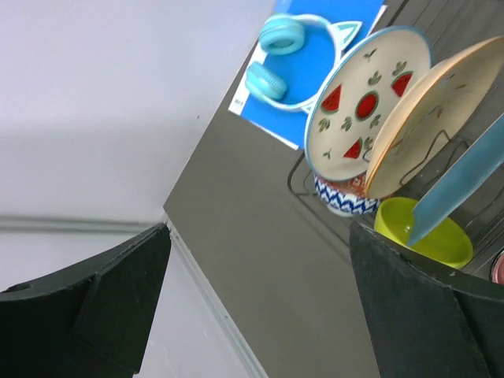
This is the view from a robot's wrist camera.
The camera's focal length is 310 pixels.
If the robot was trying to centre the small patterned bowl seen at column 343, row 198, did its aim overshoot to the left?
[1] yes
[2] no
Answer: [1] yes
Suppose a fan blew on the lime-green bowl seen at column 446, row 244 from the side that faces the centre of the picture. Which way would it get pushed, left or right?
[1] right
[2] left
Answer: [1] right
